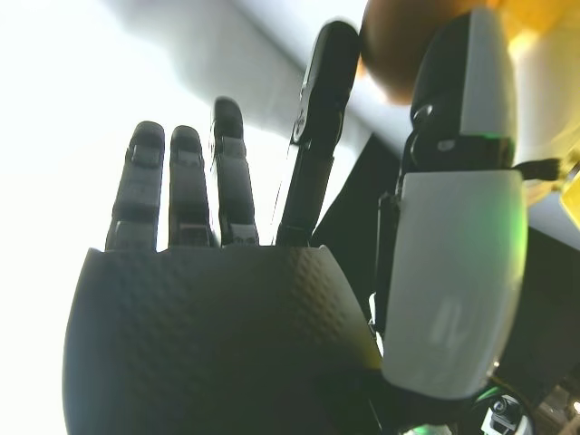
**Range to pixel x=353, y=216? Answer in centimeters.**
68.8 centimeters

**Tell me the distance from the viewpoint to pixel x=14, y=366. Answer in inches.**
11.7 inches

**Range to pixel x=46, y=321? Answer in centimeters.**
29.7 centimeters

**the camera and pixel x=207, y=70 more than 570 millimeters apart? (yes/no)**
no

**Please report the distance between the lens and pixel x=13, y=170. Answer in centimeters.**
23.6 centimeters

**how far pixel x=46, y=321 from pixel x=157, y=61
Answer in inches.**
11.6 inches

